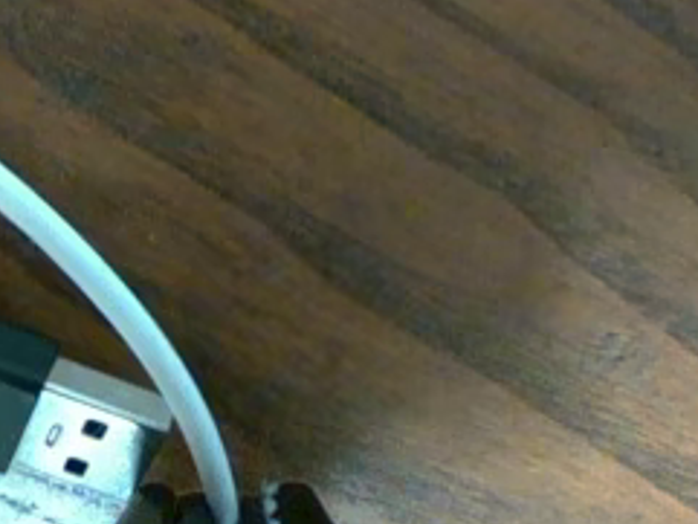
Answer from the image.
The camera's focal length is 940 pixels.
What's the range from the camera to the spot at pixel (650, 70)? About 10.0 cm
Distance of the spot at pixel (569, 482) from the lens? About 11.3 cm
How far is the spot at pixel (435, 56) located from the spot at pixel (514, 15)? About 0.9 cm
